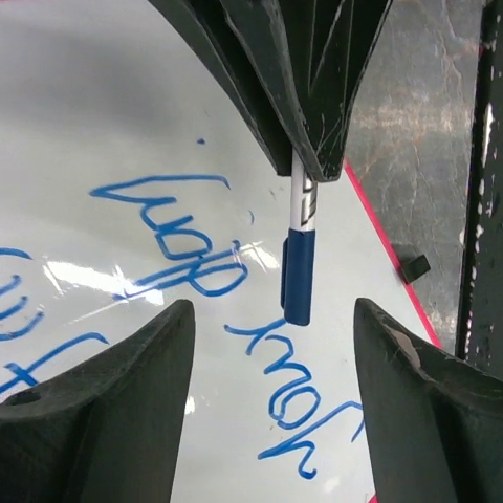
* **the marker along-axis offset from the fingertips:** 1 inch
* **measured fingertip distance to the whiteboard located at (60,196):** 5 inches
